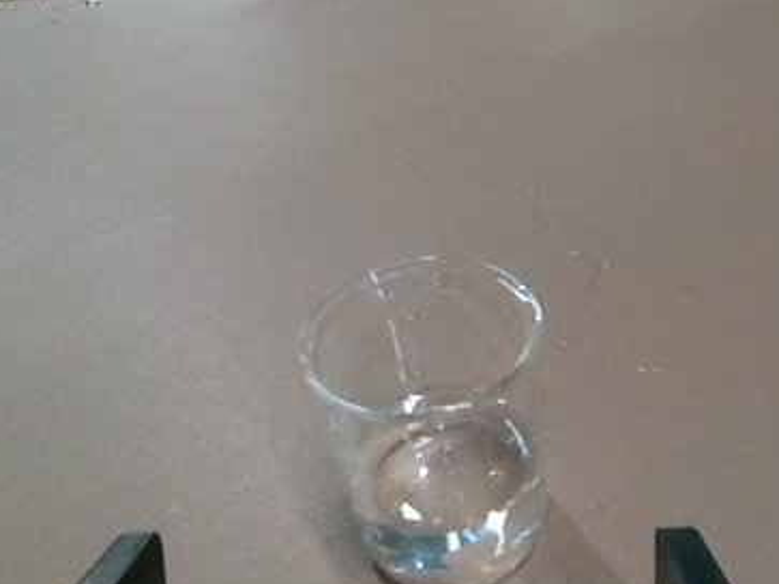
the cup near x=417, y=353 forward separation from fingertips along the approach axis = 8.4 centimeters
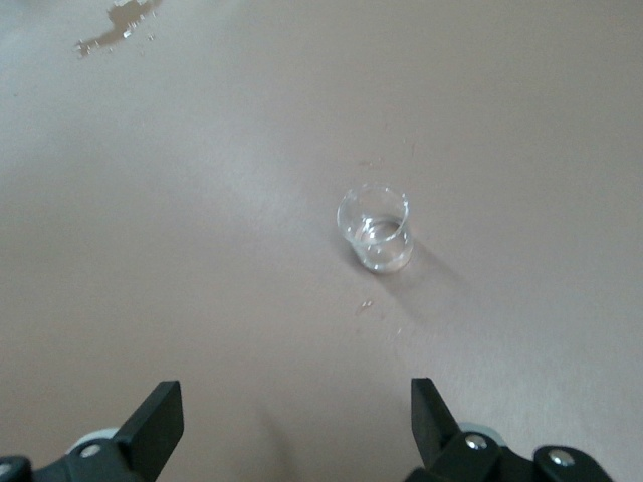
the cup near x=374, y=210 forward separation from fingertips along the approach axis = 16.8 centimeters
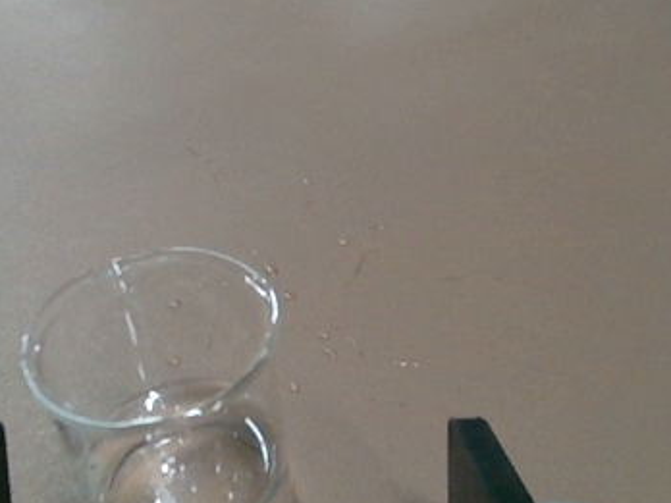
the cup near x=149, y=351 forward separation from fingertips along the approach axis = 5.3 centimeters
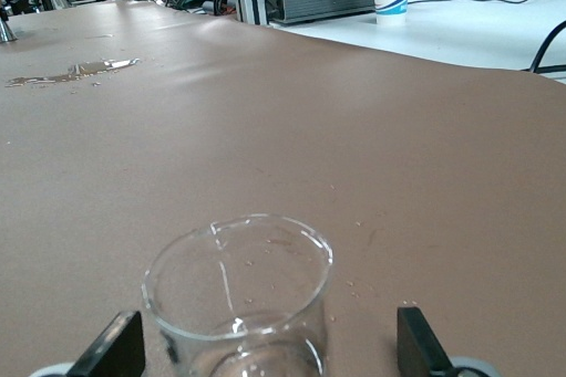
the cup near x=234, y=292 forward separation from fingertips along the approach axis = 2.2 centimeters
